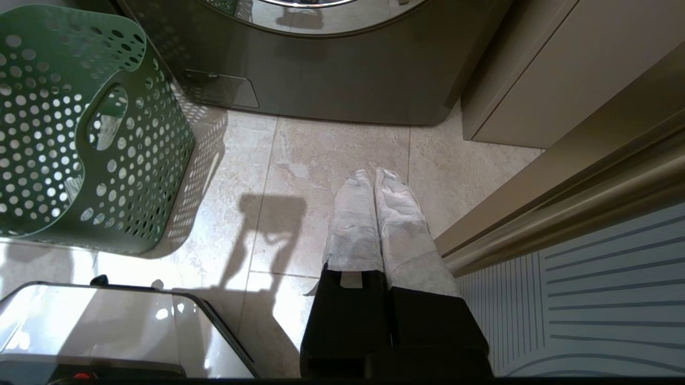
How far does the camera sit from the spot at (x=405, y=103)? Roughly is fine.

72 cm

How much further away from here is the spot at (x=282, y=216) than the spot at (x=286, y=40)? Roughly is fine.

15 cm

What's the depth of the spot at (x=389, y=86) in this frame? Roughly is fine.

68 cm

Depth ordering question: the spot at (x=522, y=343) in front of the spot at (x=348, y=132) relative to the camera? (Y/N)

Y

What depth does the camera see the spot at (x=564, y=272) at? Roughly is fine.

27 cm

